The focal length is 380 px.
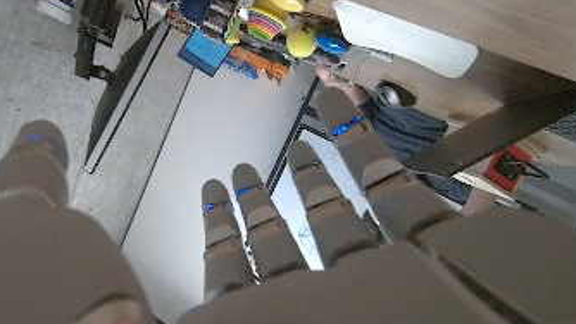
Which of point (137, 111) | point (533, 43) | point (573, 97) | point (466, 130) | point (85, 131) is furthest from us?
point (137, 111)

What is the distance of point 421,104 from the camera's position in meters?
1.13

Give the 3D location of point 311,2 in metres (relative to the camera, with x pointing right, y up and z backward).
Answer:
(0.032, 0.261, -0.726)

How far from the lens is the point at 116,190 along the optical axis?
1.96 meters

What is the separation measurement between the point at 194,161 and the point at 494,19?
6.456 feet

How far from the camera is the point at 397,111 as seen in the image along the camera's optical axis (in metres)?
1.45

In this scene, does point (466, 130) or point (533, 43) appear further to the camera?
point (466, 130)

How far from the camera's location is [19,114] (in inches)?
43.76

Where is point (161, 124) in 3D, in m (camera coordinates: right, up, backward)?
(-0.760, 0.204, -2.175)

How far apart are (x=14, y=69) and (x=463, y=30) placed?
1.17 meters

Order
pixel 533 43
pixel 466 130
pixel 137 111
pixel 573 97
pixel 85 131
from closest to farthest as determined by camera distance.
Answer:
1. pixel 533 43
2. pixel 573 97
3. pixel 466 130
4. pixel 85 131
5. pixel 137 111

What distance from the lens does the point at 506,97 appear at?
2.598 feet

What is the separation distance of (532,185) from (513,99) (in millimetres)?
1449

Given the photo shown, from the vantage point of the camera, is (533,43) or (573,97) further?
(573,97)

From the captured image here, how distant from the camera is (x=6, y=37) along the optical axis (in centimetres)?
95.7

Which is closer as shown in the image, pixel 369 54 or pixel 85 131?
pixel 369 54

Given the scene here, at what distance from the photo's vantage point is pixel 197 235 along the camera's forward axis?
2.23 m

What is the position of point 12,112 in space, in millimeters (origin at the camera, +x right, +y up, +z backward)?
(-901, 153, -1082)

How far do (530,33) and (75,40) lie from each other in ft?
4.28

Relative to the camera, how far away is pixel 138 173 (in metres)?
2.14

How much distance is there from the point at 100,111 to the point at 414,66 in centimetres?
66.7

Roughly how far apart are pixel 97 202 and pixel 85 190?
16.7 cm

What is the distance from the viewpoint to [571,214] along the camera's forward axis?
2.03 meters
